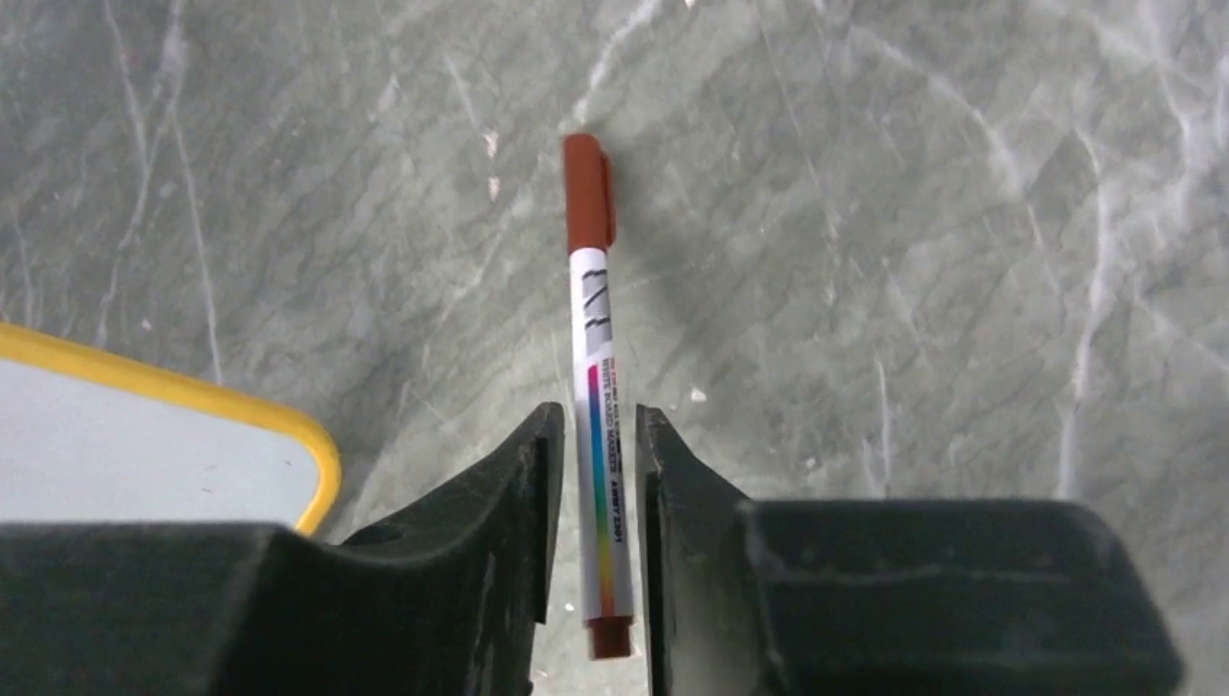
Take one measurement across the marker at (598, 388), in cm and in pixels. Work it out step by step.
Actual size ~ 13.7 cm
Edges: (587, 135), (610, 658)
Size in the image = sqrt((610 - 587)**2 + (658 - 135)**2) = 524 px
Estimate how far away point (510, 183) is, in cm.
20.4
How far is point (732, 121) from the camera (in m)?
0.18
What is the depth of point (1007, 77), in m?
0.16
